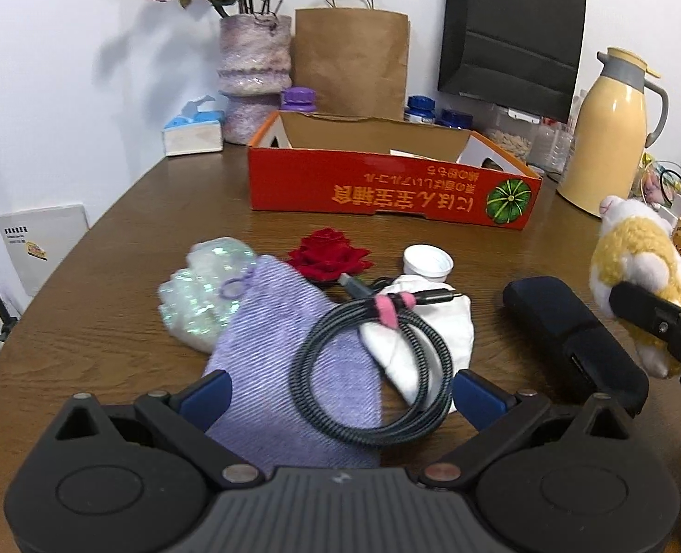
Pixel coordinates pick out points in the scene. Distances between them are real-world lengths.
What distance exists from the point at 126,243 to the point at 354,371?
259mm

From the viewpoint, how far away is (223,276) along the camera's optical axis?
0.576 ft

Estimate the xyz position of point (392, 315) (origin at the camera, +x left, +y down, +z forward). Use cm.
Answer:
(-3.0, 2.2, 19.7)

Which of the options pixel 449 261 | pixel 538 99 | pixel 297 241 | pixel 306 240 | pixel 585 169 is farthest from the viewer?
pixel 538 99

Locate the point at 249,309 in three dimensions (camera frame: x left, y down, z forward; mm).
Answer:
(48, 17, 178)

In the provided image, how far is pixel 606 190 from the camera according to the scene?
44.4cm

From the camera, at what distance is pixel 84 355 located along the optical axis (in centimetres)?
18.4

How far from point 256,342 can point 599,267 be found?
18.6cm

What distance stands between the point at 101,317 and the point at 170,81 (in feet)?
1.936

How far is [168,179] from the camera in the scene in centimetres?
43.1

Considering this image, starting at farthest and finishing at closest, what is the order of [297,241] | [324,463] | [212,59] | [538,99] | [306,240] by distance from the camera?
[212,59] → [538,99] → [297,241] → [306,240] → [324,463]

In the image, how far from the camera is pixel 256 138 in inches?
13.25

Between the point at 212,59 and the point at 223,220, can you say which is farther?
the point at 212,59

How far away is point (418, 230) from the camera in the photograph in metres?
0.349

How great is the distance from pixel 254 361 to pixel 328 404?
45 millimetres

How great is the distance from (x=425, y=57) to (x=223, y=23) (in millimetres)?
392

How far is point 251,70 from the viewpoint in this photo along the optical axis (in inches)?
18.72

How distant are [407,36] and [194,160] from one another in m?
0.439

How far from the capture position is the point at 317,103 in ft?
1.892

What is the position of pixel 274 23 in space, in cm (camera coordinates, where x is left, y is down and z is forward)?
(10.4, -40.2, 43.4)

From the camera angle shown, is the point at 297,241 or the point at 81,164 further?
the point at 81,164

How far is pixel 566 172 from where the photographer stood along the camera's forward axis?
0.508 metres

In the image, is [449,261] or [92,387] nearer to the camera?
[92,387]
